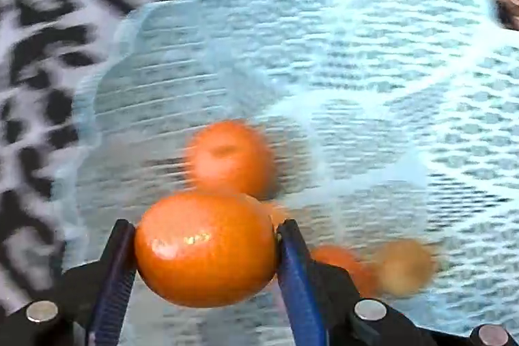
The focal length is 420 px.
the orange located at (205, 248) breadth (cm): 3.7
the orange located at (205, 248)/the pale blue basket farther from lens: pale blue basket
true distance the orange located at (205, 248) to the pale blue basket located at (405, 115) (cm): 14.4
